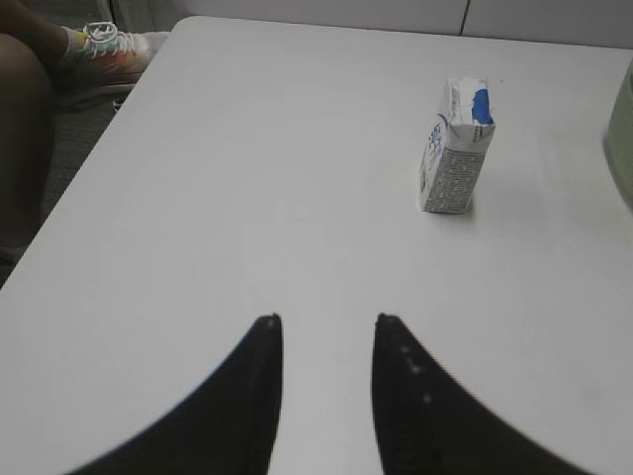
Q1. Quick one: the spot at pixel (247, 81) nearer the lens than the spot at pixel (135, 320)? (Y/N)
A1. N

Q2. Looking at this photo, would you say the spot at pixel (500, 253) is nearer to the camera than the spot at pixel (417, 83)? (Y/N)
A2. Y

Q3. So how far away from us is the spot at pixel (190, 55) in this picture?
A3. 60.7 cm

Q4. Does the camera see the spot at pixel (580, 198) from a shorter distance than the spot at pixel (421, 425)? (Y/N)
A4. N

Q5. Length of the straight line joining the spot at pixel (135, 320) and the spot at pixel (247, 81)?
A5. 31.9 cm

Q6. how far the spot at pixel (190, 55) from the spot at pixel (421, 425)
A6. 61.1 cm

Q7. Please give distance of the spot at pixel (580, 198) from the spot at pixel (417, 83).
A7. 22.5 cm

